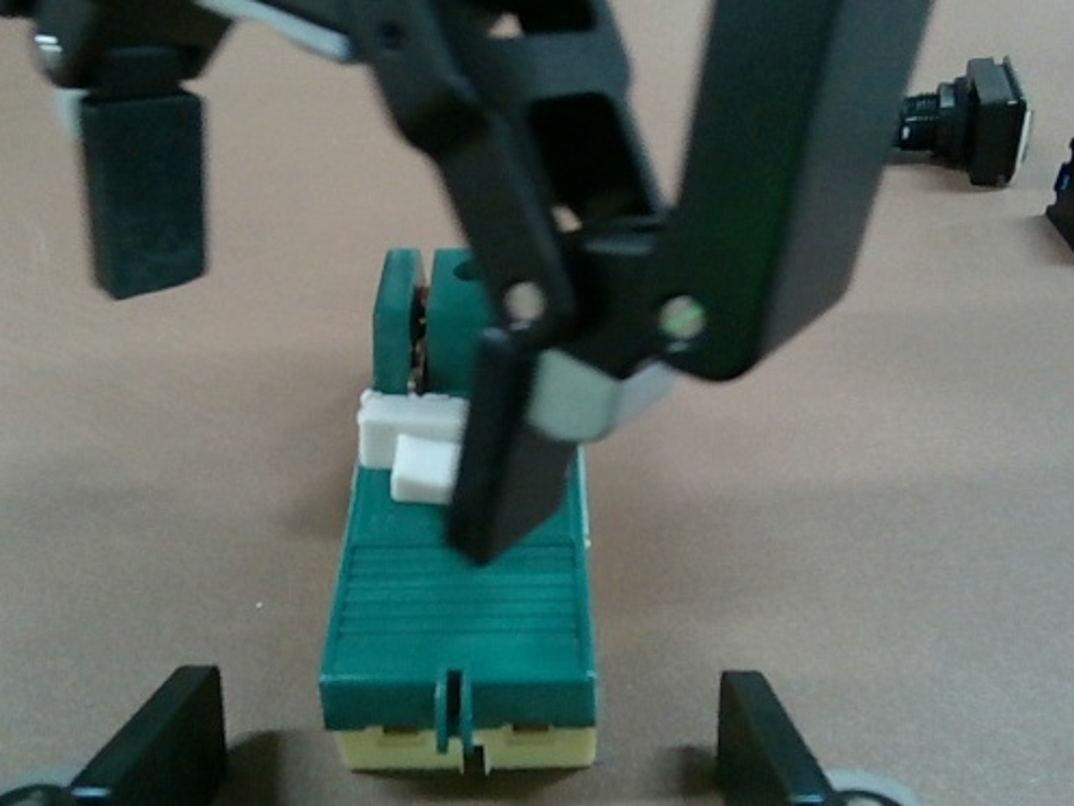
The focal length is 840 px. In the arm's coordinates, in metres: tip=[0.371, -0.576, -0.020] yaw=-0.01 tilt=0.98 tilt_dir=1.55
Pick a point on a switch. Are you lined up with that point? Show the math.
Switch: at (460, 578)
Going straight down, the gripper lands at: (474, 719)
Gap right in the image: about -0.001 m
Gap up in the image: about 0.002 m
Image right, in the arm's axes = (cos(yaw), sin(yaw)) = (cos(-0.01), sin(-0.01)) = (1.000, -0.010)
Image up, in the arm's axes = (-sin(yaw), cos(yaw)) = (0.010, 1.000)
Move = gap right * image right + gap up * image up = -0.001 * (1.000, -0.010) + 0.002 * (0.010, 1.000) = (-0.001, 0.002) m
New position = tip + move = (0.371, -0.576) + (-0.001, 0.002) = (0.370, -0.574) m
Distance to move = sqrt((-0.001)^2 + 0.002^2) = 0.002 m
Lined up (within 0.02 m)? 0.002 < 0.02, so yes
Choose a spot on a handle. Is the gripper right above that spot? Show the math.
Handle: at (408, 442)
Going straight down, the gripper lands at: (474, 719)
Gap right in the image: about -0.009 m
Gap up in the image: about 0.019 m
Image right, in the arm's axes = (cos(yaw), sin(yaw)) = (cos(-0.01), sin(-0.01)) = (1.000, -0.010)
Image up, in the arm's axes = (-sin(yaw), cos(yaw)) = (0.010, 1.000)
Move = gap right * image right + gap up * image up = -0.009 * (1.000, -0.010) + 0.019 * (0.010, 1.000) = (-0.009, 0.019) m
New position = tip + move = (0.371, -0.576) + (-0.009, 0.019) = (0.362, -0.557) m
Distance to move = sqrt((-0.009)^2 + 0.019^2) = 0.021 m
Lined up (within 0.02 m)? 0.021 >= 0.02, so no
